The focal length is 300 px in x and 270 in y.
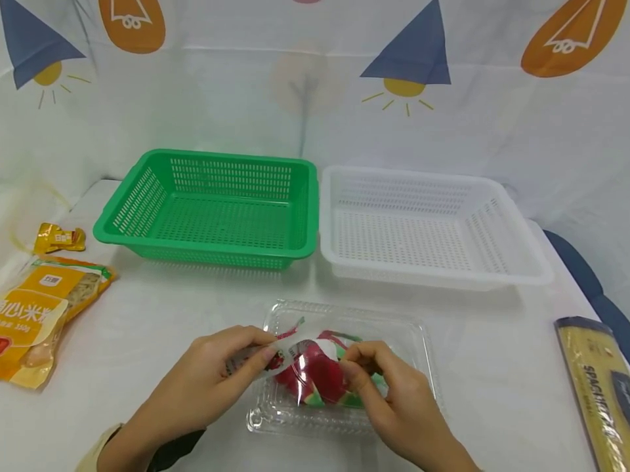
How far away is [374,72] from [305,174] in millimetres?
216

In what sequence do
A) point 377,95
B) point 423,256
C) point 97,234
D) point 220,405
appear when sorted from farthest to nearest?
1. point 423,256
2. point 377,95
3. point 97,234
4. point 220,405

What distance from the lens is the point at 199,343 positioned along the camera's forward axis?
0.244 meters

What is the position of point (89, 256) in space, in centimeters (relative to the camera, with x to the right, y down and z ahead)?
(-40.7, 4.1, 49.7)

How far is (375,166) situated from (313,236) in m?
0.238

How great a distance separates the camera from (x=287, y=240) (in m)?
0.578

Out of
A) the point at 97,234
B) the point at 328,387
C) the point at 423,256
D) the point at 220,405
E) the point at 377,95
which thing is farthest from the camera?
the point at 423,256

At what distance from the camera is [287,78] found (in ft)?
1.621

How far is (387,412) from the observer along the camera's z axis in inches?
10.11

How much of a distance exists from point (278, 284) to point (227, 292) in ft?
0.292

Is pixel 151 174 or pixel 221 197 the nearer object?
pixel 151 174

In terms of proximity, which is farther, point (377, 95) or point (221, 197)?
point (221, 197)

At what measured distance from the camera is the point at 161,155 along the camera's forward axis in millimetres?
569

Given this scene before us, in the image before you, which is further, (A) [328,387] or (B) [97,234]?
(B) [97,234]

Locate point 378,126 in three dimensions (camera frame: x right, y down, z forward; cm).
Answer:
(11.1, -21.8, 55.7)

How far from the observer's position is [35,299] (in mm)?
397

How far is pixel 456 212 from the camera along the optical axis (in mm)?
675

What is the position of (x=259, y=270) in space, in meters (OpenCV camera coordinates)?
(-0.102, 0.070, 0.540)

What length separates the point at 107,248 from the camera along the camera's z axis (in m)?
0.528

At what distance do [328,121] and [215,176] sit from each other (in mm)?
262

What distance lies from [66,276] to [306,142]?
1.622ft

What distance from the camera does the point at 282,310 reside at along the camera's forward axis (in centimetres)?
40.3

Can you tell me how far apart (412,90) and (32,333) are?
0.703 m
